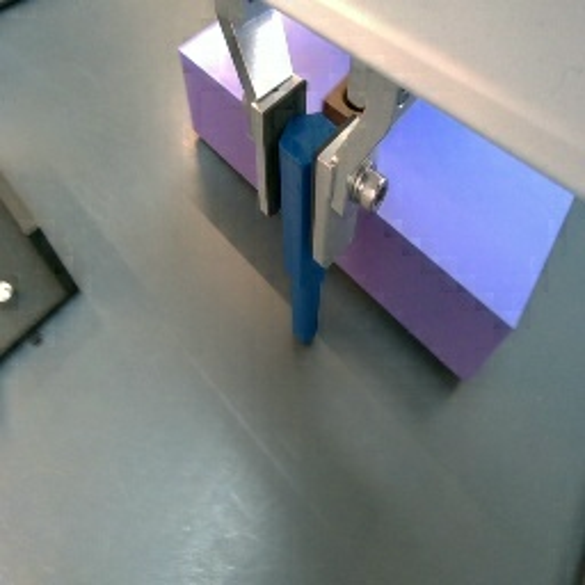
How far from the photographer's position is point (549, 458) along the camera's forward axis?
18.8 centimetres

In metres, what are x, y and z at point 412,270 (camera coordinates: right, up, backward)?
(0.065, 0.008, -0.182)

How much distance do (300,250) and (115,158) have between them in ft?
0.606

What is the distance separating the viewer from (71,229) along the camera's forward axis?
239mm

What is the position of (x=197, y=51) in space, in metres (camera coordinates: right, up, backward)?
(-0.058, 0.118, -0.231)

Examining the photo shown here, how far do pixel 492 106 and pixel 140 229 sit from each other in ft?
0.733

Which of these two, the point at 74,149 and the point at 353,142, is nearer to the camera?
the point at 353,142

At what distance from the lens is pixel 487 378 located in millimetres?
205

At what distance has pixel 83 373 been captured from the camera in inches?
7.83

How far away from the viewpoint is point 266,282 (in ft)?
0.742

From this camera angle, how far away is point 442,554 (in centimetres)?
16.9

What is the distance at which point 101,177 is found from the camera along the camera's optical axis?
258mm

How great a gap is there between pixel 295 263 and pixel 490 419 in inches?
5.07

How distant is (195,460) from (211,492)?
1.5 cm

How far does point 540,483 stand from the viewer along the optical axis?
0.183 meters

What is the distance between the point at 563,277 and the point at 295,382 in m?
0.187

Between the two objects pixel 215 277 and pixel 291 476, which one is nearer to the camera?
pixel 291 476

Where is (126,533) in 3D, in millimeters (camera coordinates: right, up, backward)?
(-76, -86, -168)

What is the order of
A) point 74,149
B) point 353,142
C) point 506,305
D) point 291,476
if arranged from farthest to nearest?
point 74,149, point 291,476, point 506,305, point 353,142

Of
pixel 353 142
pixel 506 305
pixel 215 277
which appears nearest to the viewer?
pixel 353 142

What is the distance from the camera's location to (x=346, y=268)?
0.730 feet

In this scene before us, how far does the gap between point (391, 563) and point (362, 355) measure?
0.080 metres

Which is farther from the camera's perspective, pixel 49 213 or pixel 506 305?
pixel 49 213
